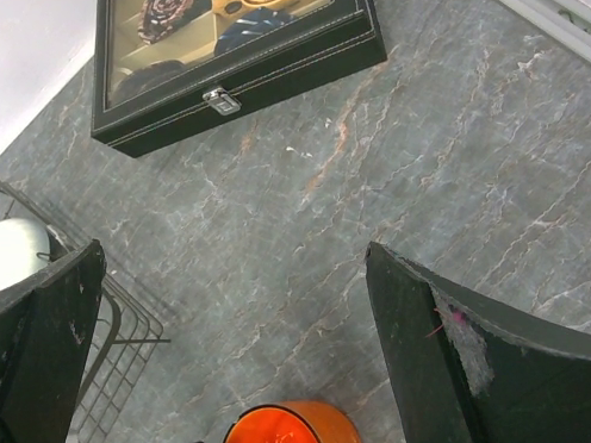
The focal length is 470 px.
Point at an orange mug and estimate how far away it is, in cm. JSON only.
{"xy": [304, 438], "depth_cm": 33.2}
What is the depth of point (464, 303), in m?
0.10
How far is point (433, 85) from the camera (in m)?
0.43
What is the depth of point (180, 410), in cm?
47.2
